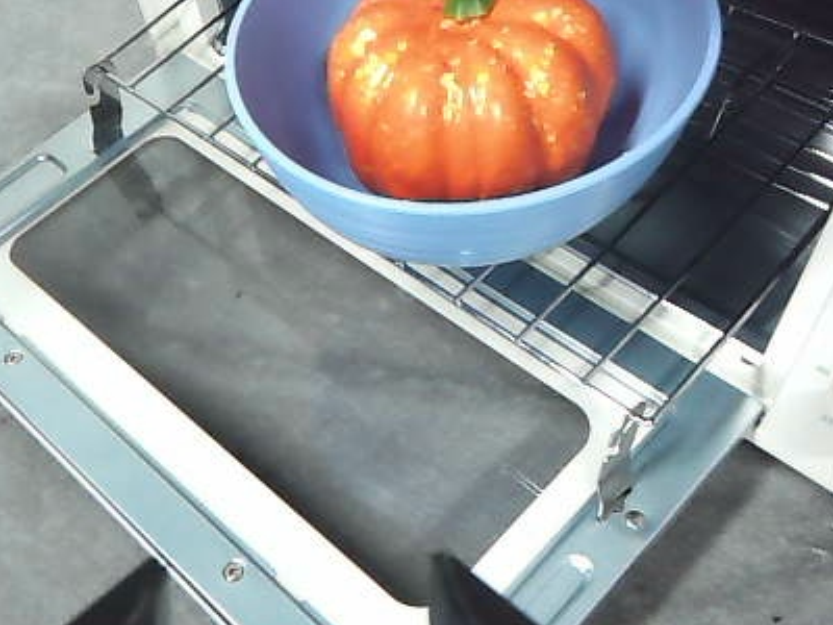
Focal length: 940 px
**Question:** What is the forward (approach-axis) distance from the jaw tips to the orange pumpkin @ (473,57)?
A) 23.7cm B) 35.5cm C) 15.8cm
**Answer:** C

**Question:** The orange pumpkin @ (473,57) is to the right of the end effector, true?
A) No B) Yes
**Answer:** B

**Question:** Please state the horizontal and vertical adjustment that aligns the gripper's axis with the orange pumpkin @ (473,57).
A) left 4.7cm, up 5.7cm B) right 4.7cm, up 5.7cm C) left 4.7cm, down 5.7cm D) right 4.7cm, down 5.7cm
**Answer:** B

